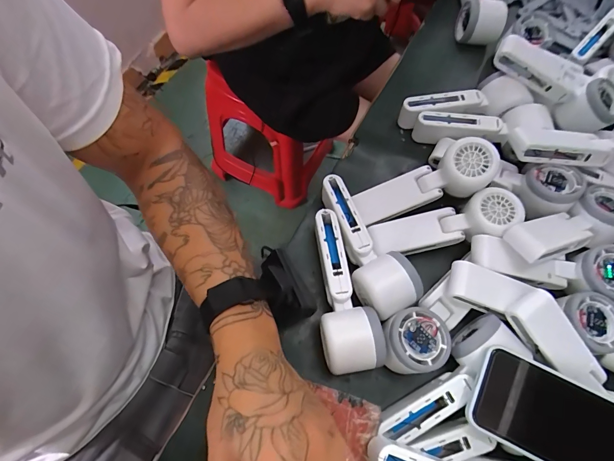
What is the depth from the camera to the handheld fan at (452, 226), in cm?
38.6
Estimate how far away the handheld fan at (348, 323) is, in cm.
36.5
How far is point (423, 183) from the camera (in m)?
0.377
